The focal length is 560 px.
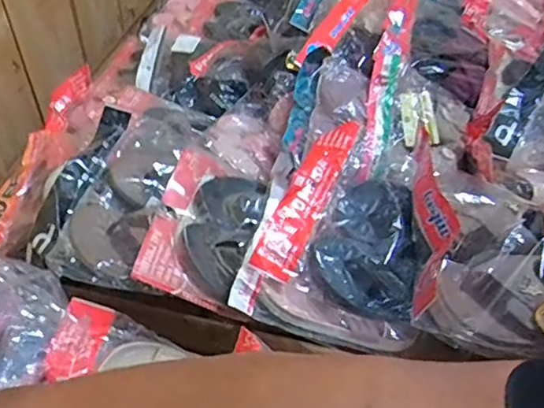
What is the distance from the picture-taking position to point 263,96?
2.987 feet

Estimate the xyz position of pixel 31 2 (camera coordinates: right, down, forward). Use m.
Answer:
(-0.446, -0.373, 1.016)

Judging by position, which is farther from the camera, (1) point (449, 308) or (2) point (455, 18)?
(2) point (455, 18)

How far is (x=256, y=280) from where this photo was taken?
62.9 centimetres

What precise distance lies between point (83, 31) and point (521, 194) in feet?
3.119

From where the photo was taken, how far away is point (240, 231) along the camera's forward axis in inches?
27.55

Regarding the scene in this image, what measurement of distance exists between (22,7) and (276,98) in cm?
51.8

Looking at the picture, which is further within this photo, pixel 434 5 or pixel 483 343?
pixel 434 5

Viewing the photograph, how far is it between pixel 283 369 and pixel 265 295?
1.086 ft

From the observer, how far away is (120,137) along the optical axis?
789 mm

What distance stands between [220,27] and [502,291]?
0.733 metres

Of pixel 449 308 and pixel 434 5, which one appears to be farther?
pixel 434 5

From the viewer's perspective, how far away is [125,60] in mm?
1064

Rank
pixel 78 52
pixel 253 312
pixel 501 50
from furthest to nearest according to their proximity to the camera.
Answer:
1. pixel 78 52
2. pixel 501 50
3. pixel 253 312

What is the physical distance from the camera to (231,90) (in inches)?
36.46

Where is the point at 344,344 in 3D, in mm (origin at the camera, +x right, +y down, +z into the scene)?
(86, 167, 662)

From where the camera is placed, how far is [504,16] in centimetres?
116.9

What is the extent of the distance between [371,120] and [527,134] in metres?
0.213

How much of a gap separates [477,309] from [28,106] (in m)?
0.896

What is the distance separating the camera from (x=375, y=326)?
2.171ft

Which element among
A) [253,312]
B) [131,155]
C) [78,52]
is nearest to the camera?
[253,312]

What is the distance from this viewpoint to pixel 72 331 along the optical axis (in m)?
0.585

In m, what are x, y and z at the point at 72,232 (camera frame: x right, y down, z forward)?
(-0.244, 0.035, 0.671)
